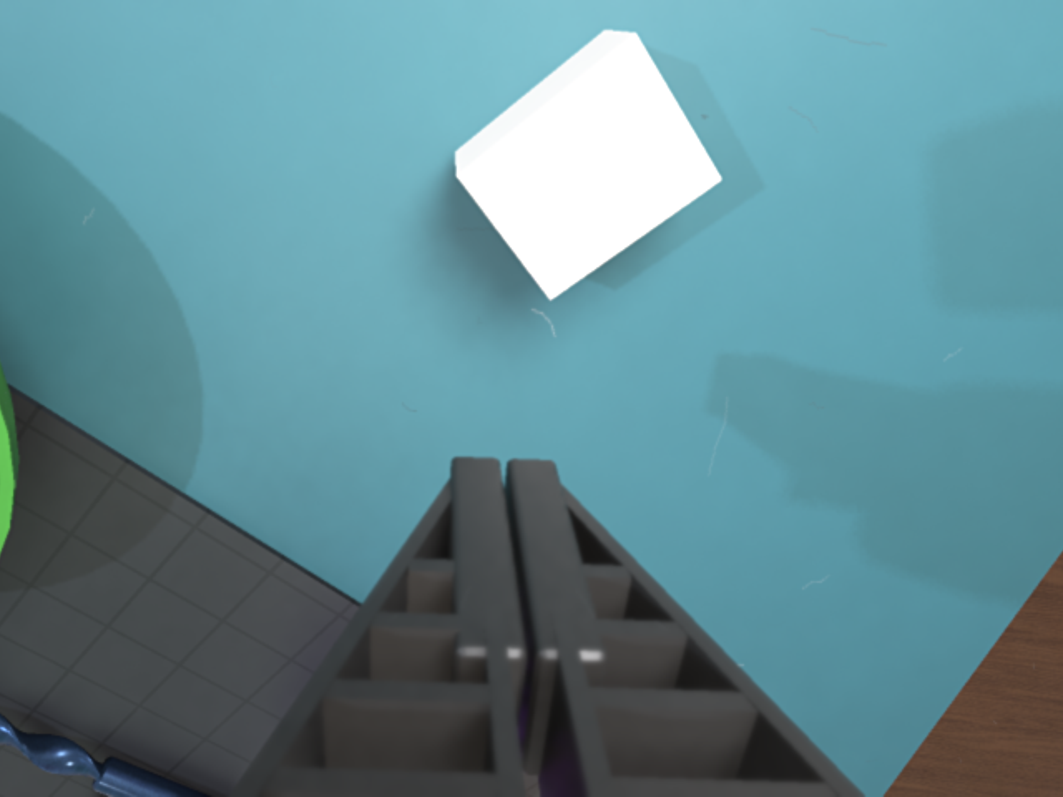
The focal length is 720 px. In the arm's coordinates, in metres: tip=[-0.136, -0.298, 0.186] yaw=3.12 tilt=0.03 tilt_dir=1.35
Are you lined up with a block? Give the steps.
Block: at (585, 161)
Spot straight below the gripper: (475, 282)
Error right in the image ≈ 0.018 m
Error up in the image ≈ 0.034 m
Image right, in the arm's axes = (cos(yaw), sin(yaw)) = (cos(3.12), sin(3.12)) = (-1.000, 0.022)
Image up, in the arm's axes = (-sin(yaw), cos(yaw)) = (-0.022, -1.000)
Move = error right × image right + error up × image up = 0.018 × (-1.000, 0.022) + 0.034 × (-0.022, -1.000) = (-0.019, -0.034) m
Goal = tip + move = (-0.136, -0.298) + (-0.019, -0.034) = (-0.155, -0.332) m
Distance to move = √((-0.019)² + (-0.034)²) = 0.039 m
Lined up (within 0.02 m)? 0.039 ≥ 0.02, so no
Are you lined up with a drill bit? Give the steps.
Drill bit: at (52, 751)
Spot straight below the gripper: (475, 282)
Error right in the image ≈ -0.137 m
Error up in the image ≈ -0.174 m
Image right, in the arm's axes = (cos(yaw), sin(yaw)) = (cos(3.12), sin(3.12)) = (-1.000, 0.022)
Image up, in the arm's axes = (-sin(yaw), cos(yaw)) = (-0.022, -1.000)
Move = error right × image right + error up × image up = -0.137 × (-1.000, 0.022) + (-0.174) × (-0.022, -1.000) = (0.141, 0.171) m
Goal = tip + move = (-0.136, -0.298) + (0.141, 0.171) = (0.005, -0.127) m
Distance to move = √(0.141² + 0.171²) = 0.222 m
Lined up (within 0.02 m)? 0.222 ≥ 0.02, so no
